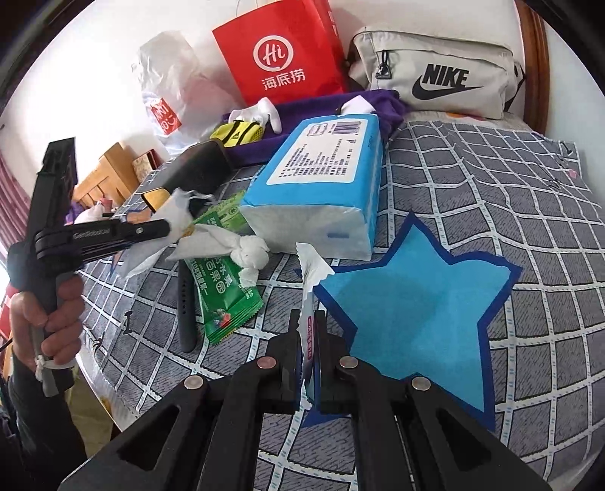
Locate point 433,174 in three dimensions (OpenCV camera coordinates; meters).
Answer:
(0.131, -0.086, 0.207)

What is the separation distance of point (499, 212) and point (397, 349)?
0.486ft

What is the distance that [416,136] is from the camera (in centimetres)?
26.6

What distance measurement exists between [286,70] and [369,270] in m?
0.440

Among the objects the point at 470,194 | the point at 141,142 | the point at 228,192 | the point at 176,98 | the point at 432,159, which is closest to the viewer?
the point at 470,194

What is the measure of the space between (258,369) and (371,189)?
0.437 ft

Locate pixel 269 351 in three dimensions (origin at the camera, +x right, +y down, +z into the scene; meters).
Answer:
(-0.015, 0.037, 0.087)

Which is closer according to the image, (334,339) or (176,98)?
(334,339)

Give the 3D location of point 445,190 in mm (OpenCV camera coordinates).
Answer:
(132, -64, 188)

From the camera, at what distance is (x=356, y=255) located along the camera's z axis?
167 millimetres

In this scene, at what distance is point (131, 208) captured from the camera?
392 millimetres

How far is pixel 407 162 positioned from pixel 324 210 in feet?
0.524

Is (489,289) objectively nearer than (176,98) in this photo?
Yes

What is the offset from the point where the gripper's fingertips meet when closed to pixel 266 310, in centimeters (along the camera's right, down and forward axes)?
(-3.0, 0.1, 3.1)

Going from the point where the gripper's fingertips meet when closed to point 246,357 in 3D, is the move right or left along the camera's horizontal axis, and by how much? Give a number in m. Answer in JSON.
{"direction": "left", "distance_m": 0.043}

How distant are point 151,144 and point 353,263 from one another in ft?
3.200

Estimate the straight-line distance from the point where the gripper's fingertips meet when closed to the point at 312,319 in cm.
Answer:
2.1

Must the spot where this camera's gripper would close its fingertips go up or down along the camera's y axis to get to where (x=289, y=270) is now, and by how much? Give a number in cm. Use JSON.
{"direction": "up", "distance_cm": 2.6}

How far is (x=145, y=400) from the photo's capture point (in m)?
0.131

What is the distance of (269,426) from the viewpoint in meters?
0.110

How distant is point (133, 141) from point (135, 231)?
0.921 metres

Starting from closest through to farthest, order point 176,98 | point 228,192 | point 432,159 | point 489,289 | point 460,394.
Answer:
point 460,394 < point 489,289 < point 432,159 < point 228,192 < point 176,98

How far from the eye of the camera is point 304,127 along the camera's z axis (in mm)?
220

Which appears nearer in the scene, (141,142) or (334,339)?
(334,339)

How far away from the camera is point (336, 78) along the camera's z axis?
1.162ft

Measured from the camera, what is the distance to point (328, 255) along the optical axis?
17.7 cm

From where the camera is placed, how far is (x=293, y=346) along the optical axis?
89 mm
